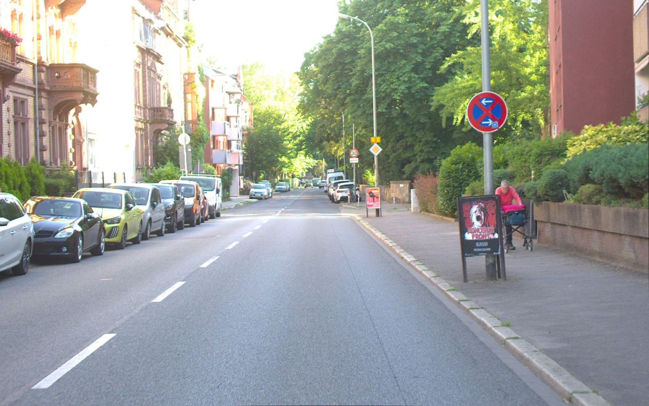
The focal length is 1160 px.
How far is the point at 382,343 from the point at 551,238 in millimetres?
14183

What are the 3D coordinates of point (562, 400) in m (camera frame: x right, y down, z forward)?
(1.72, 1.43, 8.27)

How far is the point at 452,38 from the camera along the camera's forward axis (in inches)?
2815

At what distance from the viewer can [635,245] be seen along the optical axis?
17778mm

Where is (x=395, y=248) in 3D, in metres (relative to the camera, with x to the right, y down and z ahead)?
(1.72, 1.16, 27.08)

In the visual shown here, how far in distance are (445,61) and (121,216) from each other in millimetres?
46481

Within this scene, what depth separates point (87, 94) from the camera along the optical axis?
43.8m

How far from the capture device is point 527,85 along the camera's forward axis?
5758 cm

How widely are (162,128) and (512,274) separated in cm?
5588

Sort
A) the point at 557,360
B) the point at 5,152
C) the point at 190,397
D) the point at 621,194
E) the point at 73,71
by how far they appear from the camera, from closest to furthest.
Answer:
1. the point at 190,397
2. the point at 557,360
3. the point at 621,194
4. the point at 5,152
5. the point at 73,71

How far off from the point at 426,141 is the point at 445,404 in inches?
2649

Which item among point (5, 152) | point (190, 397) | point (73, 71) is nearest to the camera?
point (190, 397)

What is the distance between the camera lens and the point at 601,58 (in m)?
39.4

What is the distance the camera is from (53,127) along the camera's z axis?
42943mm

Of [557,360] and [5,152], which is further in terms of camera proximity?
[5,152]

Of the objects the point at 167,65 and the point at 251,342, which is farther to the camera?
the point at 167,65

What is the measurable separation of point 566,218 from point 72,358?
1441 centimetres

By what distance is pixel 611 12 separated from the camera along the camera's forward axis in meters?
39.3

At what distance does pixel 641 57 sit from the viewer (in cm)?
3919

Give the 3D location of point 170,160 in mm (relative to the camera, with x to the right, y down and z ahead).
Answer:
(-9459, -2358, 72283)

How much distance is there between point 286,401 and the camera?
26.5 ft

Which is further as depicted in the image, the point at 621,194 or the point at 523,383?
the point at 621,194

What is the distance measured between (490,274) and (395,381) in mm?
9506
